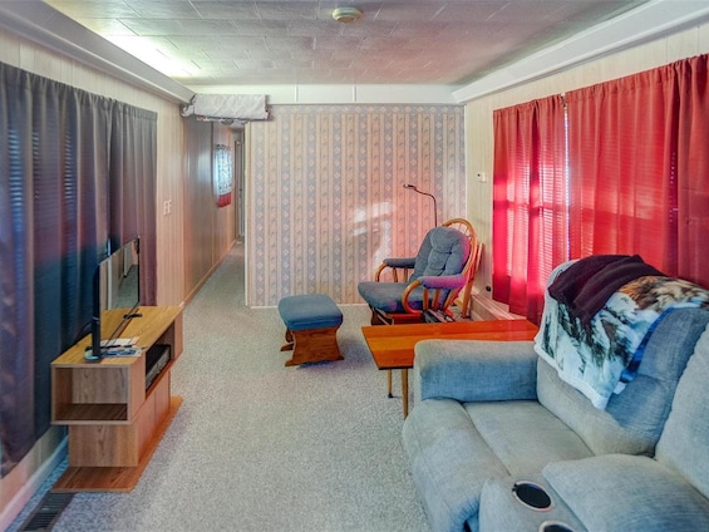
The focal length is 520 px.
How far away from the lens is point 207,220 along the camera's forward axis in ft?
22.5

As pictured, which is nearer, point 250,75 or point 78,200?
point 78,200

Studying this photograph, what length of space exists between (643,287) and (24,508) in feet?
8.54

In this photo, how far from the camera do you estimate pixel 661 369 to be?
5.56 feet

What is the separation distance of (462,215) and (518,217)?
145 centimetres

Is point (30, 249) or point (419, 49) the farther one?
point (419, 49)

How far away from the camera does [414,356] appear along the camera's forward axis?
7.97 feet

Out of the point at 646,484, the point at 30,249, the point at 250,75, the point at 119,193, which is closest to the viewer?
the point at 646,484

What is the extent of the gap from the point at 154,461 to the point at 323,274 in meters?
3.18

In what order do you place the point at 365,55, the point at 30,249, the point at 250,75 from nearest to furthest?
the point at 30,249 → the point at 365,55 → the point at 250,75

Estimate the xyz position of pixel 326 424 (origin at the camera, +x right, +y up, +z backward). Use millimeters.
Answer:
(-154, -883, -2875)

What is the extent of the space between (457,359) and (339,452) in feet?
2.67

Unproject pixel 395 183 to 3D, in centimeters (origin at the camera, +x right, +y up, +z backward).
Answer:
(44, 87, -545)

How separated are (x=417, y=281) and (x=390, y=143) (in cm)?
195

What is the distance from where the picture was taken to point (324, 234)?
5.45m

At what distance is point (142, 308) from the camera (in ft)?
10.3

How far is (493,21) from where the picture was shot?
2956 mm

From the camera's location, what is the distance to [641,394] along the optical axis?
5.69 feet

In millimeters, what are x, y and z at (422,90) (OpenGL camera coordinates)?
(696, 1800, -5317)

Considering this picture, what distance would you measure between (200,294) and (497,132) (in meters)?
3.73

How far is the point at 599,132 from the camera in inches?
115

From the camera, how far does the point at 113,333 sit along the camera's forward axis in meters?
2.51

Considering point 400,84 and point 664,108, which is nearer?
point 664,108
